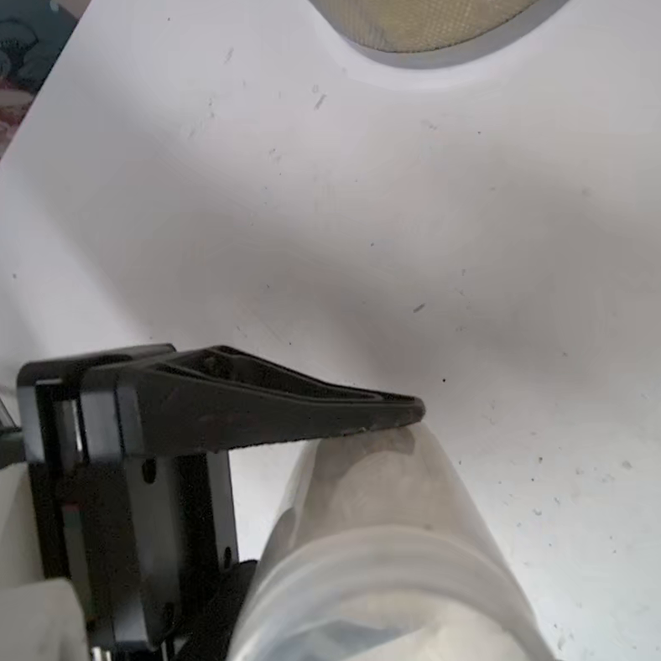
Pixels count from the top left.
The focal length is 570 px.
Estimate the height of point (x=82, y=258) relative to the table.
0.0 cm.
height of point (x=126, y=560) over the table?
19.2 cm.
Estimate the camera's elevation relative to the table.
30.2 cm.
